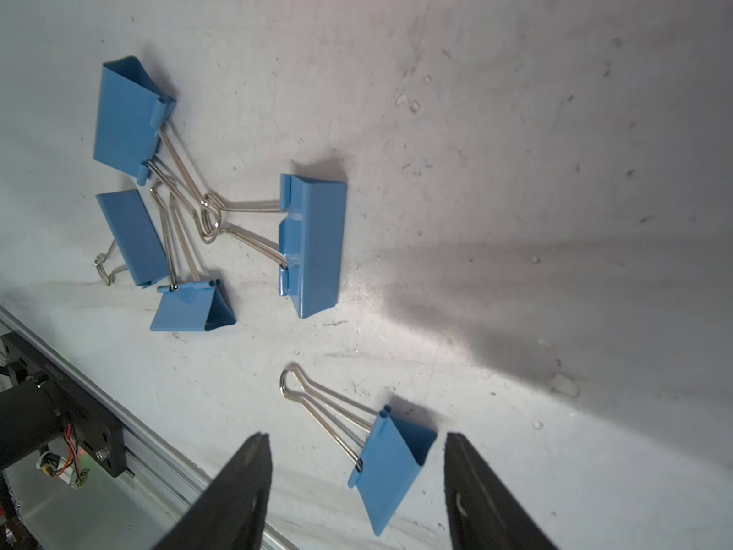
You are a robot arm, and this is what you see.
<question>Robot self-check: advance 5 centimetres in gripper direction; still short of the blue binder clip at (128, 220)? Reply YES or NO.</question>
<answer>YES</answer>
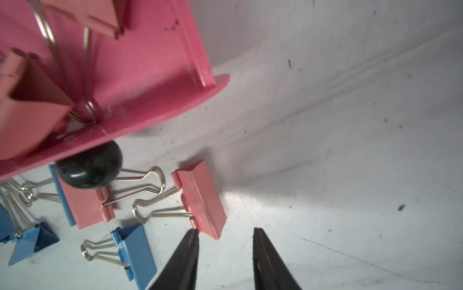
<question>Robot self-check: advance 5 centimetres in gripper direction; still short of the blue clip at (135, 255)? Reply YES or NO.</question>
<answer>NO</answer>
